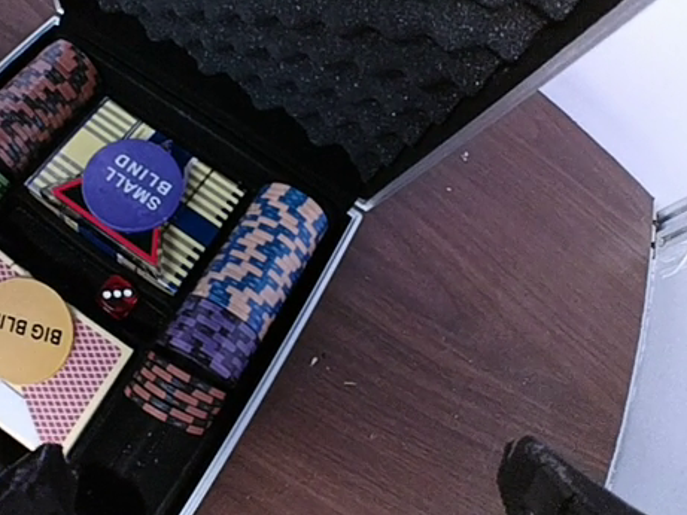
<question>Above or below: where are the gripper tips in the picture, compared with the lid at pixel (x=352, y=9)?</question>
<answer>below</answer>
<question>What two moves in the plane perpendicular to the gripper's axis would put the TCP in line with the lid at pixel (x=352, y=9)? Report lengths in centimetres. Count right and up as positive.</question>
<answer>[2.2, 8.4]</answer>
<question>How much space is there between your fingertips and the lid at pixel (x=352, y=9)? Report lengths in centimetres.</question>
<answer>14.4</answer>
